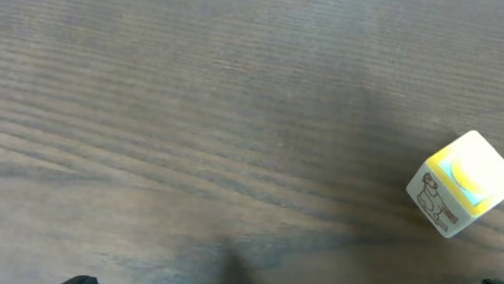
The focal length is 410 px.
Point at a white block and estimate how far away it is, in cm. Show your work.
Position in the image: (464, 179)
Edges: (423, 211), (498, 154)
Size in pixels = sqrt((498 - 423)^2 + (211 - 154)^2) = 94 px
Physical size: about 4.1 cm
Distance from the camera = focal length * physical size / size in pixels = 410 * 4.1 / 94 = 17.9 cm
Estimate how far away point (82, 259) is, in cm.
17.9
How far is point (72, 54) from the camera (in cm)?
23.0
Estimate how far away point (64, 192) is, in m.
0.192
